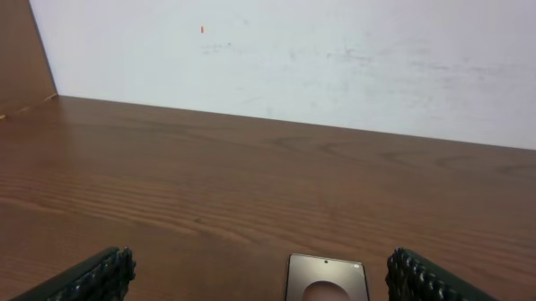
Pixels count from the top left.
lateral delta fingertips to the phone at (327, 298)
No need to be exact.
Right: 6 cm.
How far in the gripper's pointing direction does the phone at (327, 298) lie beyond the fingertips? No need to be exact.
12 cm.
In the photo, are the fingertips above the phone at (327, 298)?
Yes.
